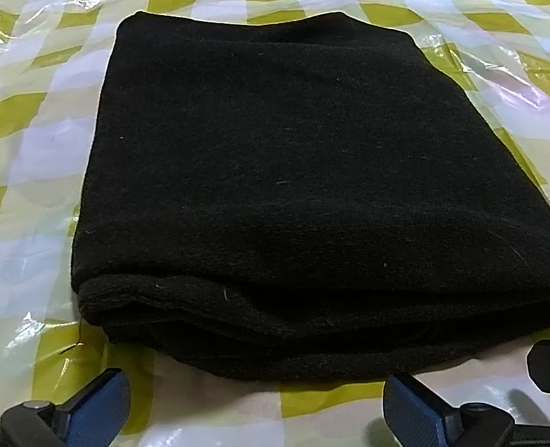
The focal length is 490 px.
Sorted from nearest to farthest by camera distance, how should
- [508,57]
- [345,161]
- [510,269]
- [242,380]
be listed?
[510,269]
[242,380]
[345,161]
[508,57]

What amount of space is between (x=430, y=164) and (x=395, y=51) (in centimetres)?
10.5

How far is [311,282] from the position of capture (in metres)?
0.17

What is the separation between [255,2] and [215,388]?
1.344ft

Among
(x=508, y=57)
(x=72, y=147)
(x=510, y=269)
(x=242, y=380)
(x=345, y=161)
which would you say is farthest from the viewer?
(x=508, y=57)

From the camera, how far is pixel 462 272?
0.17 metres

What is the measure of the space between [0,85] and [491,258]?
41.4 centimetres

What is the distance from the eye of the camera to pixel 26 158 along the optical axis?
11.75 inches

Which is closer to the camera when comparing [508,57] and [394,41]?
[394,41]

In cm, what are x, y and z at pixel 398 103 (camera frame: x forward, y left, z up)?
(23.7, -6.2, 6.1)

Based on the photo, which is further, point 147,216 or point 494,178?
point 494,178

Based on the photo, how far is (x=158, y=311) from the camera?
0.16 meters

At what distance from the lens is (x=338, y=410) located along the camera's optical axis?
0.17 m

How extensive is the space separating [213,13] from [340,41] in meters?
0.22

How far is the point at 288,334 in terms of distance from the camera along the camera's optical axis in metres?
0.17

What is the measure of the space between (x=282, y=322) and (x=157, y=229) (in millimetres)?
56

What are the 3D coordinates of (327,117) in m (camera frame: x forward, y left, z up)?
(0.230, -0.025, 0.051)

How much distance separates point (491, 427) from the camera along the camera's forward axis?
0.08 metres

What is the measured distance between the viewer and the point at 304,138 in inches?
8.63

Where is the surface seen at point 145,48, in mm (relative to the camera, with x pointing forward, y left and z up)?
(255, 71, 99)

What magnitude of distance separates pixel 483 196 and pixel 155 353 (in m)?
0.16

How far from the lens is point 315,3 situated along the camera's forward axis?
1.490ft

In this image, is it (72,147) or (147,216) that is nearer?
(147,216)
